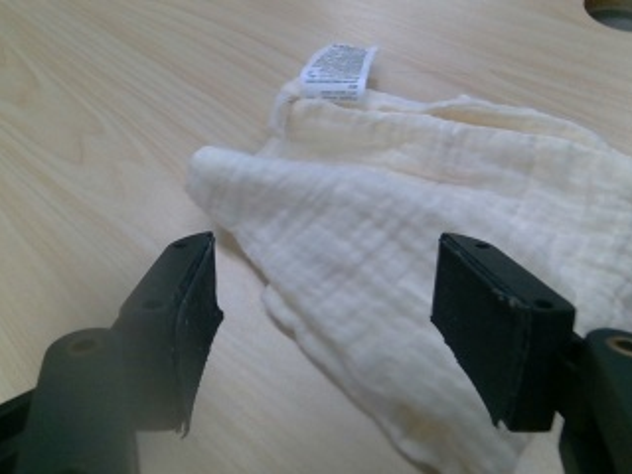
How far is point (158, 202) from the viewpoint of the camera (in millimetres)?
212

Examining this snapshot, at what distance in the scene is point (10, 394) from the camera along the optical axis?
0.166m

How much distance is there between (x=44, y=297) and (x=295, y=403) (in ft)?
0.411

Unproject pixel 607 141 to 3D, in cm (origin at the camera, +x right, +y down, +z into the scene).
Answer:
(13.8, -4.5, 21.2)

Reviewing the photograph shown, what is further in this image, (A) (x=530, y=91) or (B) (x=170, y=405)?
(A) (x=530, y=91)

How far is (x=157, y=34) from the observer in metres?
0.289

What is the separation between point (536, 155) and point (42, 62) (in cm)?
31.2

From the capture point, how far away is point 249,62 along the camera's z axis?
265 millimetres

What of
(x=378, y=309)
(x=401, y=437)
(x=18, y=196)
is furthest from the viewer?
(x=18, y=196)

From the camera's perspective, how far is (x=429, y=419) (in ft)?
0.505

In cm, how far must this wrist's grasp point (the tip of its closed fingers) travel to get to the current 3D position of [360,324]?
6.8

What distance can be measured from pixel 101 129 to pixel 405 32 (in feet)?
0.633

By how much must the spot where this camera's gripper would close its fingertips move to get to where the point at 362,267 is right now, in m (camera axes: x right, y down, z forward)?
(0.018, 0.006, 0.066)

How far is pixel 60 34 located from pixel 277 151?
210 millimetres

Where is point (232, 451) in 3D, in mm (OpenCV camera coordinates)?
(-30, 77, 152)

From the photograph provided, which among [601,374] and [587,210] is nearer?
[601,374]

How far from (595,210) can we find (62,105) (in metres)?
0.293

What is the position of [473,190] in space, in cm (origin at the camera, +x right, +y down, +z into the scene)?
(7.0, -2.1, 19.7)

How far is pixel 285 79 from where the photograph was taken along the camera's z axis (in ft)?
0.831

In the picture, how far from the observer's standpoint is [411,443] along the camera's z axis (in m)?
0.150

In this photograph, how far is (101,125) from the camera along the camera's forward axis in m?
0.246

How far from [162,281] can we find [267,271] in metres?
0.108

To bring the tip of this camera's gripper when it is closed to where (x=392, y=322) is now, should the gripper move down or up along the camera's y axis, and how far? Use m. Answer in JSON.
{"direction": "down", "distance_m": 0.027}

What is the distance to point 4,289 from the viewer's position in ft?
0.630

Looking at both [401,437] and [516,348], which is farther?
[401,437]

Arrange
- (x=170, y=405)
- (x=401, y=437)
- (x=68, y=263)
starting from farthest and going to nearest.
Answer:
(x=68, y=263) > (x=401, y=437) > (x=170, y=405)

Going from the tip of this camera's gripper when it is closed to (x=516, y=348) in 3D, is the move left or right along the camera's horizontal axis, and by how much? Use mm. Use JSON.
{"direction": "right", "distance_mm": 31}
